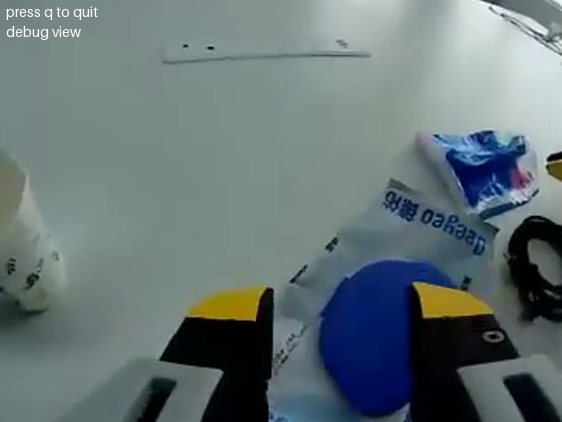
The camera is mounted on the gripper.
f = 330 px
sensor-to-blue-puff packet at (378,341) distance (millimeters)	174
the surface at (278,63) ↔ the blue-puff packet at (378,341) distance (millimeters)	332
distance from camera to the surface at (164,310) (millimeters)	186
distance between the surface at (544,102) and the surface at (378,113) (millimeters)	426
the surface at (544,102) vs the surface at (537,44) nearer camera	surface at (544,102)
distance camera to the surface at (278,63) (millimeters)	376
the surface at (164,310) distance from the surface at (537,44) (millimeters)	1334
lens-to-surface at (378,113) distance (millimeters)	337
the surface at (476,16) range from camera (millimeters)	818
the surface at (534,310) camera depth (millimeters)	202
